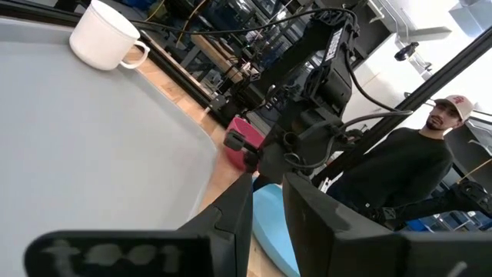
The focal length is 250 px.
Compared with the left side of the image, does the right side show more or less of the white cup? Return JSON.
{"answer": "less"}
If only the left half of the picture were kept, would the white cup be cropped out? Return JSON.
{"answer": "no"}
